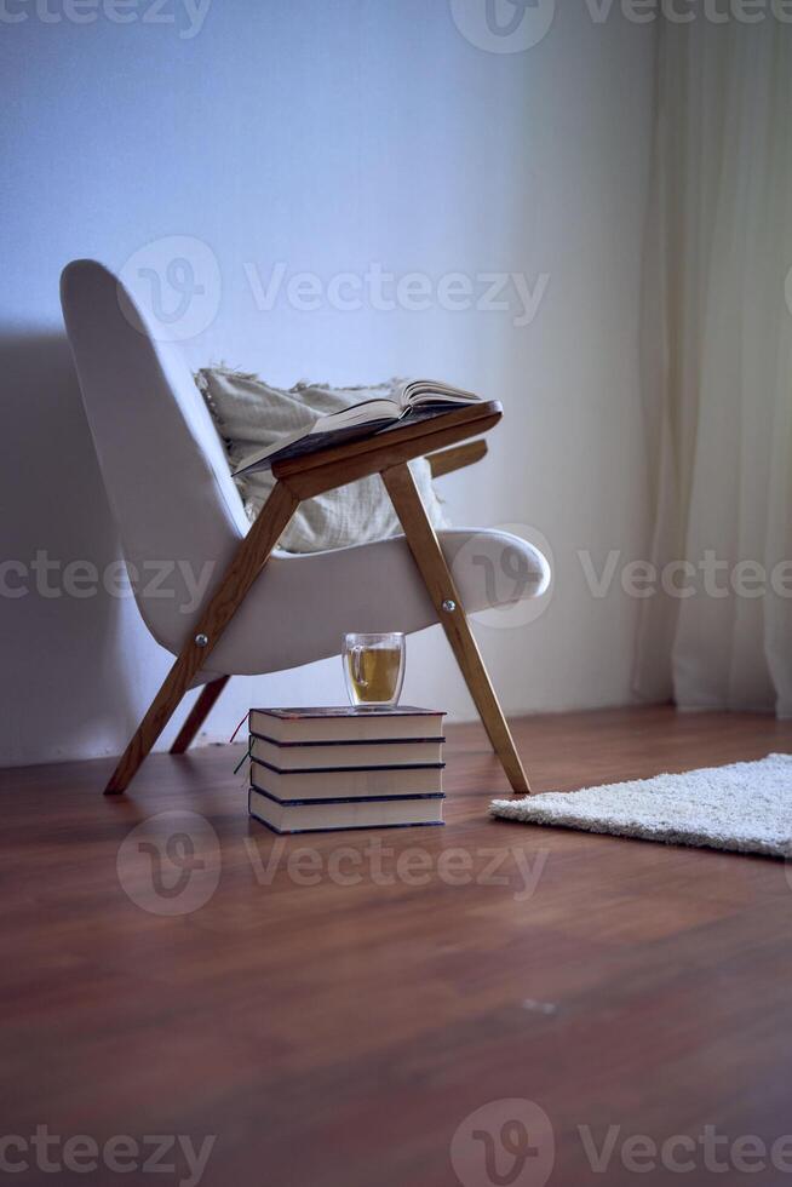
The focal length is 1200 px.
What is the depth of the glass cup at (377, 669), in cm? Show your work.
Edge pixels: (374, 633), (374, 706)
Actual span ~ 11.0 cm
Span in pixels = 706 - 633 = 73 px
Depth = focal length * actual span / span in pixels = 1200 * 11.0 / 73 = 180.8 cm
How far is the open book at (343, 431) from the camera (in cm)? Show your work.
Edge pixels: (234, 468), (474, 394)
Actual span ~ 39.4 cm
Span in pixels = sqrt((474 - 234)**2 + (468 - 394)**2) = 251 px
Depth = focal length * actual span / span in pixels = 1200 * 39.4 / 251 = 188.4 cm
